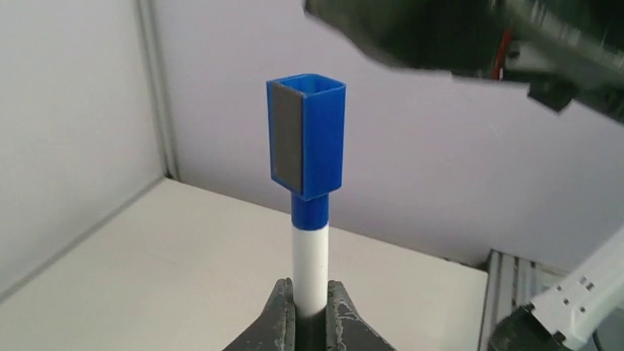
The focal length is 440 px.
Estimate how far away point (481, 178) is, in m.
0.77
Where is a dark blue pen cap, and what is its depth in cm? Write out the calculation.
Pixel: (304, 95)
Edges: (306, 74), (306, 199)
Apparent size = 199 − 74 = 125 px
Actual size ≈ 2.5 cm
Distance from the camera = focal length × actual size / apparent size = 440 × 2.5 / 125 = 8.8 cm
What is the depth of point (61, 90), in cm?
70.5
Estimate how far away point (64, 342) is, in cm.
62.7
